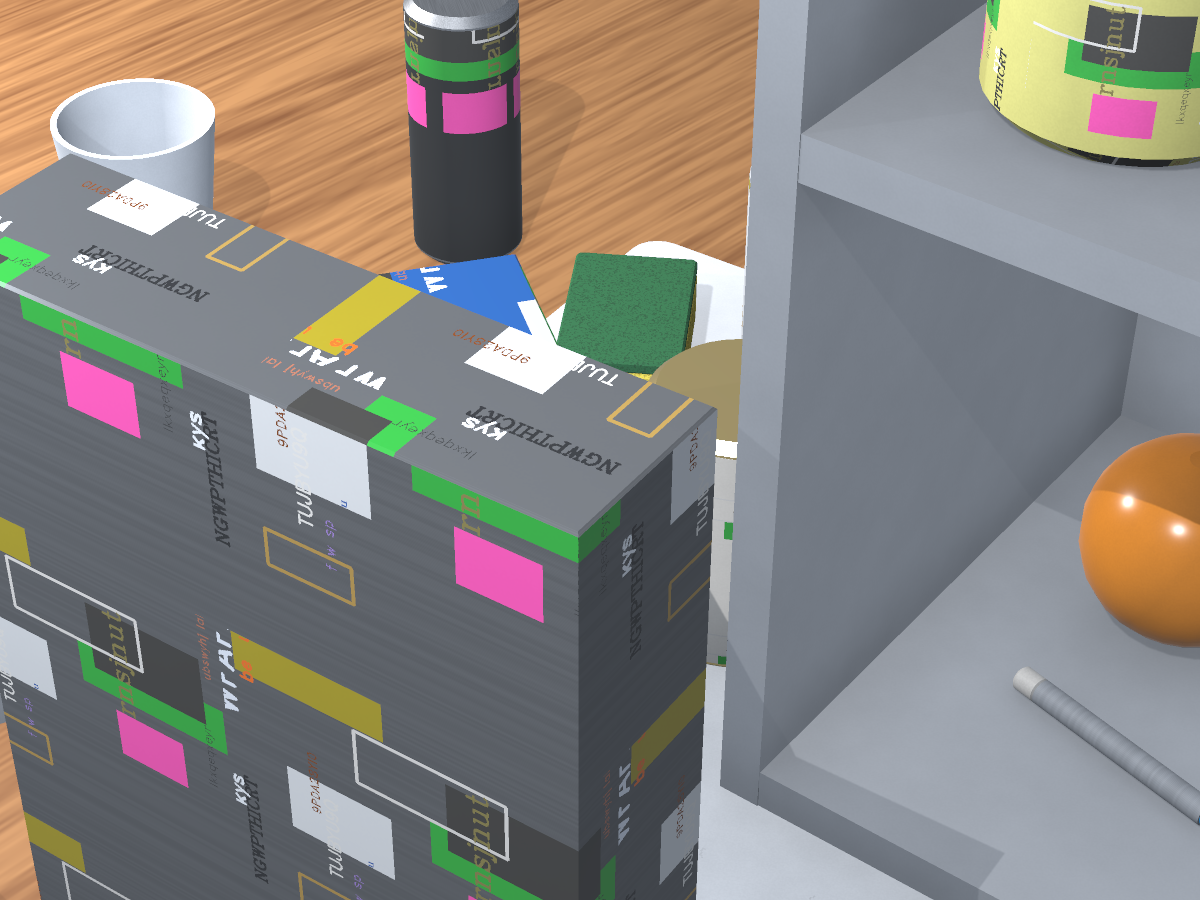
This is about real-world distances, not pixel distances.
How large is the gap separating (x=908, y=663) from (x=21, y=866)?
336 mm

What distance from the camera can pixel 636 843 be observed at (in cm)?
59.9

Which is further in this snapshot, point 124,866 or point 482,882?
point 124,866

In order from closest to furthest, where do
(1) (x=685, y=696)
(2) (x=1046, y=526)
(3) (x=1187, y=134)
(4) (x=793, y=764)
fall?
(1) (x=685, y=696)
(3) (x=1187, y=134)
(4) (x=793, y=764)
(2) (x=1046, y=526)

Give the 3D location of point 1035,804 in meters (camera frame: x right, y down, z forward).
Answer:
(0.155, 0.126, 0.861)

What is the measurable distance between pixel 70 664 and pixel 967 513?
404 mm

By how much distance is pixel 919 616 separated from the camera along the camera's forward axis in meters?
0.942

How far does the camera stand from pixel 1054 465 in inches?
39.49

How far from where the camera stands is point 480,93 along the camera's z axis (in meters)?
1.111

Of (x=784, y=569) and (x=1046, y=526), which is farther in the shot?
(x=1046, y=526)

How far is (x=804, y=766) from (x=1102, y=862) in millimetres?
111

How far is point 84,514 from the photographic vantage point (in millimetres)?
619

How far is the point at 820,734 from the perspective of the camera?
889 millimetres

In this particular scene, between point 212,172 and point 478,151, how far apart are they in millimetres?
124

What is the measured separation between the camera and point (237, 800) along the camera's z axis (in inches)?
25.51

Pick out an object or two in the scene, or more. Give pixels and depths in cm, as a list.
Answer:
- sponge (630, 310): 108.2 cm

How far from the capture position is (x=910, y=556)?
2.991 feet

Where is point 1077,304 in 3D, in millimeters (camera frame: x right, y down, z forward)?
(188, -57, 953)
